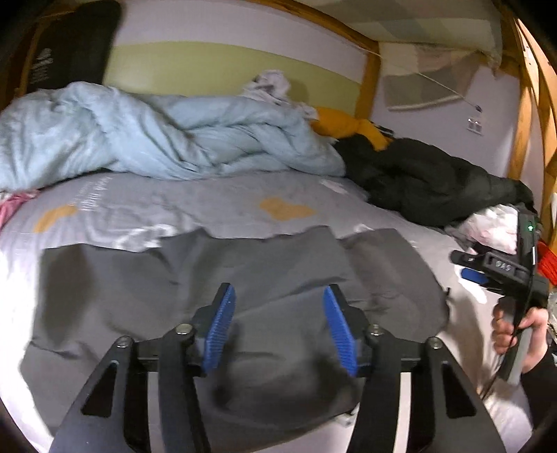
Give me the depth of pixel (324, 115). It's roughly 0.938 m from the lens.
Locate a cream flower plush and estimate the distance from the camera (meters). There isn't a cream flower plush in this view.
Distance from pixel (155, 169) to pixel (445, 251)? Looks like 0.846 m.
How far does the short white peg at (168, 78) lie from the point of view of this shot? The camera can't see the short white peg from here.
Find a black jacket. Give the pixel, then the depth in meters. (428, 177), 0.487 m
